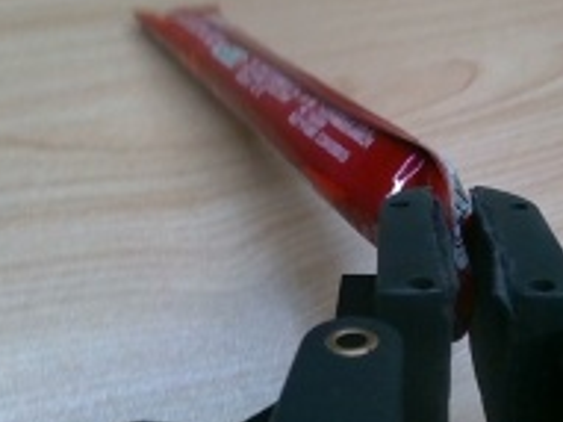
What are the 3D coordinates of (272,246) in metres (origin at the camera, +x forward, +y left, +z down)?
(0.154, 0.001, 0.008)

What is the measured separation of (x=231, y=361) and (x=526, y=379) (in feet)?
0.24

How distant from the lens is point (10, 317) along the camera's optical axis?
5.59 inches

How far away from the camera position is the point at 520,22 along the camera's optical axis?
0.694ft

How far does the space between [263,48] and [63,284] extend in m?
0.07

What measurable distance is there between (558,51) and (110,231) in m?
0.15

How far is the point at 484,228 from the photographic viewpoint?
3.58 inches

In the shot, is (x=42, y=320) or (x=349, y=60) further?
(x=349, y=60)

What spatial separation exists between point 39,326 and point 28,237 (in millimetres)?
23

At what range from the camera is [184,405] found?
0.13m

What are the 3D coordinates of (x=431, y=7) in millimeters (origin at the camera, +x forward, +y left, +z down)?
(213, -51, -70)

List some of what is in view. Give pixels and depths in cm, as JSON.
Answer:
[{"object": "red sachet", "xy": [308, 125], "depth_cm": 12.9}]

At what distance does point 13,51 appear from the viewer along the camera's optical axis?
0.19 metres

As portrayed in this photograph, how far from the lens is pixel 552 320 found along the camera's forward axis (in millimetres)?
73

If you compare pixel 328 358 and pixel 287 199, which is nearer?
pixel 328 358

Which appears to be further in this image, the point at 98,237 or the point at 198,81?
the point at 198,81

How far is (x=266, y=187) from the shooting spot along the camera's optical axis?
0.539 ft

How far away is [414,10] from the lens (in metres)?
0.21
